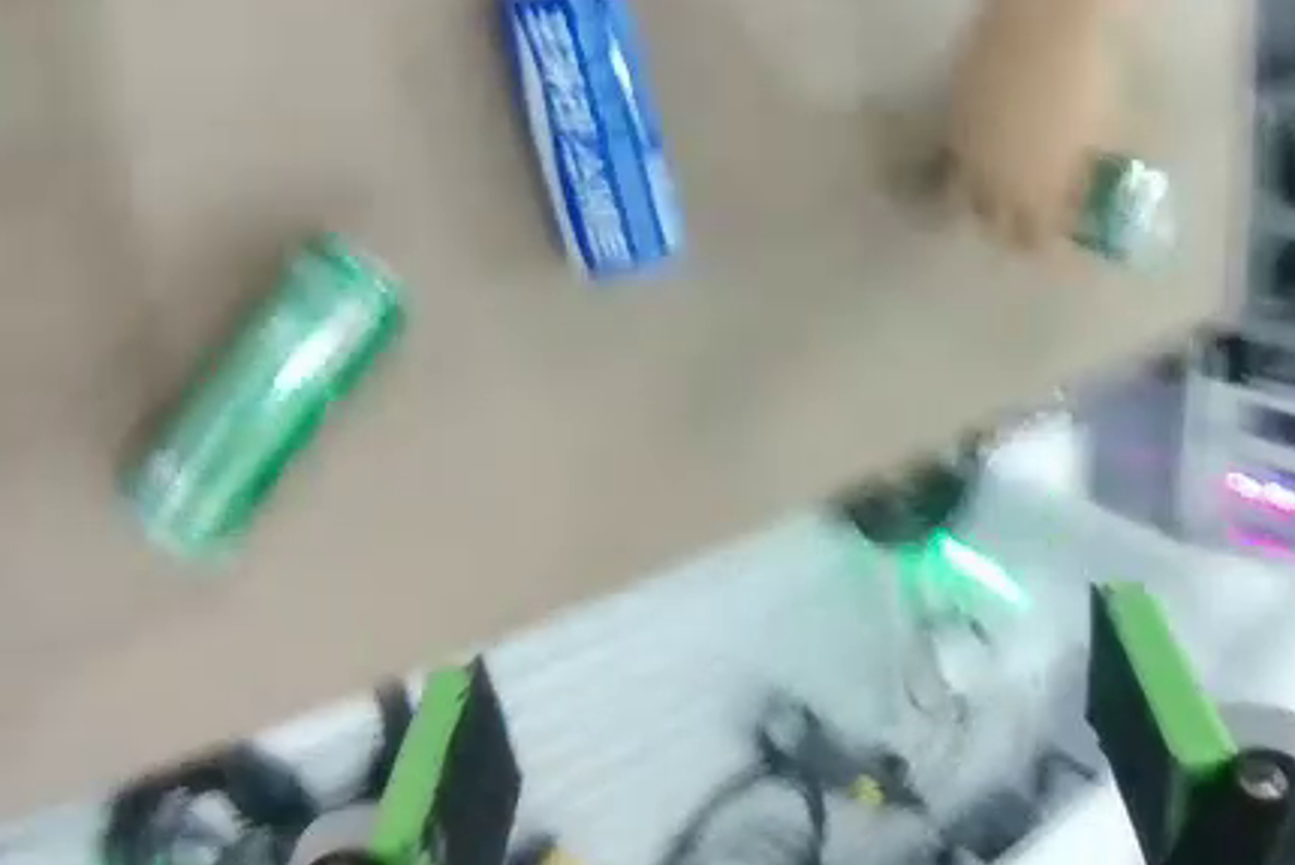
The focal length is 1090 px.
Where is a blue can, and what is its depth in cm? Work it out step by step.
Location: (594, 116)
Edges: (529, 134), (652, 104)
Apparent size = sqrt((652 - 529)**2 + (134 - 104)**2) = 127 px
True size ~ 5.2 cm
Distance = focal length * true size / apparent size = 1090 * 5.2 / 127 = 44.6 cm
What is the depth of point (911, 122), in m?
0.604
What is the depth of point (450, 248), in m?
0.455
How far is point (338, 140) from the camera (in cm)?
41.3
